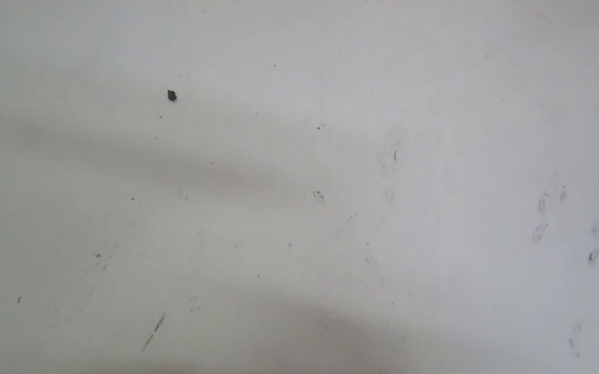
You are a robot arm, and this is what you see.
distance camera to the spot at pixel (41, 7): 25 cm
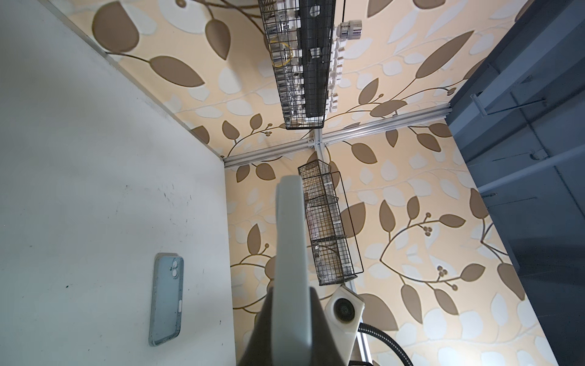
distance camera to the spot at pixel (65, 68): 32 cm
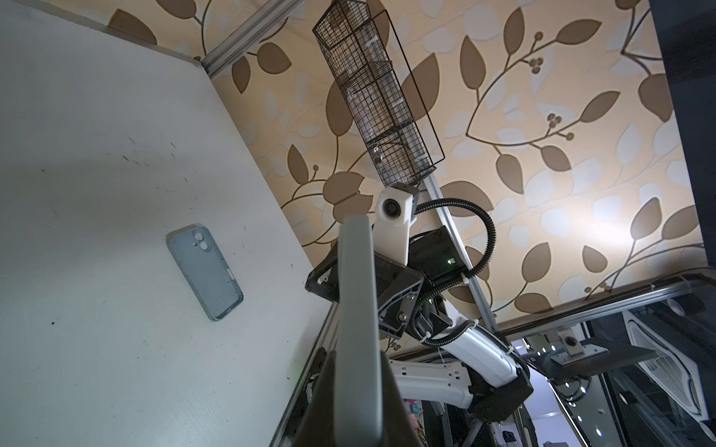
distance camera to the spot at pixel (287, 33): 66 cm
